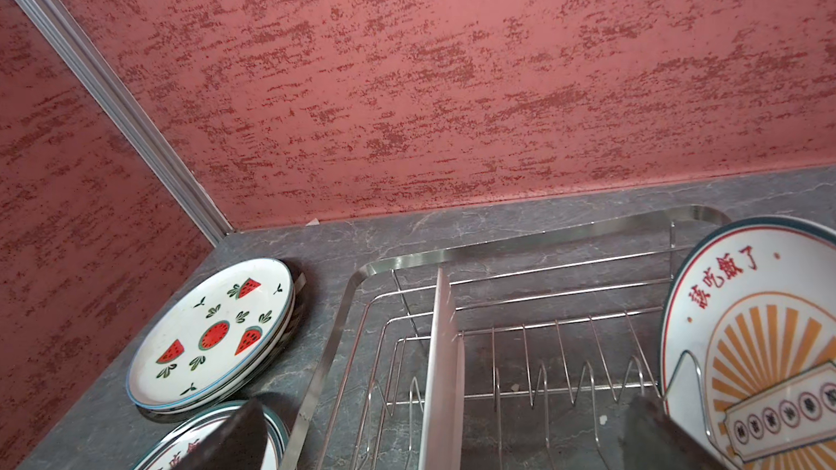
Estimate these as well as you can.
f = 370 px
Which side of the gripper jaws is the prongs at 546,387 on in the image, right or left? Return JSON.
Answer: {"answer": "right"}
In camera-relative terms, what left/right, up/down and forward/back movement carries the prongs at 546,387 to the position of the edge-on plate at 442,348? Measure in inches. Use signs: + is left and down and forward. Return JSON.
Answer: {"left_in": 3.6, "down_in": -3.1, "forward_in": -5.3}
